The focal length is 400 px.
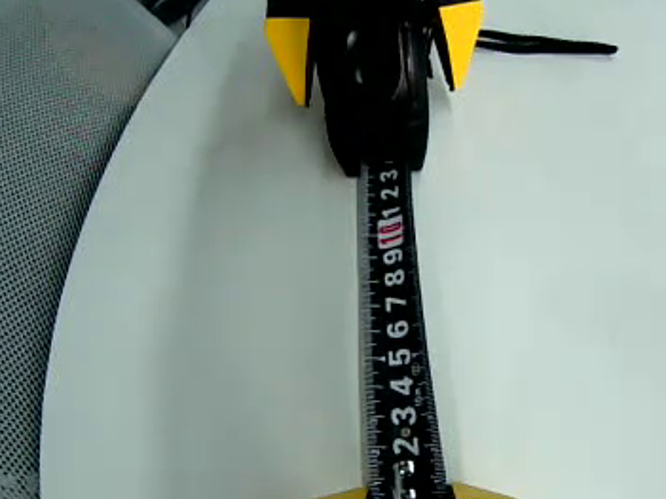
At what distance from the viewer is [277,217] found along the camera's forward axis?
0.18m

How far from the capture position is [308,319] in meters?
0.15

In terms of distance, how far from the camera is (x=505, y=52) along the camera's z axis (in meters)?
0.22

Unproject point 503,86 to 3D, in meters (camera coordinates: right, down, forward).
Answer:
(0.092, -0.097, 0.202)

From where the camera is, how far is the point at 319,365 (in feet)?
0.47

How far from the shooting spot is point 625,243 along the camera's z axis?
0.14 m

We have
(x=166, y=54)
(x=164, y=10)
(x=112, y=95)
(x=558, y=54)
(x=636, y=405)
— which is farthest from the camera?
(x=164, y=10)

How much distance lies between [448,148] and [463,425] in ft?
0.41

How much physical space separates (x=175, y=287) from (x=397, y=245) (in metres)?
0.10

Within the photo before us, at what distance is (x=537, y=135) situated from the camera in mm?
178

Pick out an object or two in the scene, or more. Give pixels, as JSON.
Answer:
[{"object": "thin black cord", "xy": [549, 46]}]

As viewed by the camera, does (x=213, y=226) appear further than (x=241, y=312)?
Yes

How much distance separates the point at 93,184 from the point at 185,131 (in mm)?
89

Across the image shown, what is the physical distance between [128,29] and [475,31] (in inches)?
12.30

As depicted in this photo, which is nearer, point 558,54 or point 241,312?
point 241,312

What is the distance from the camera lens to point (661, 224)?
0.455 feet

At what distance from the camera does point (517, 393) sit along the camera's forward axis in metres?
0.12

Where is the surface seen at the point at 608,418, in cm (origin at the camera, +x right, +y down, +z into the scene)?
(9.5, 5.8, 10.7)
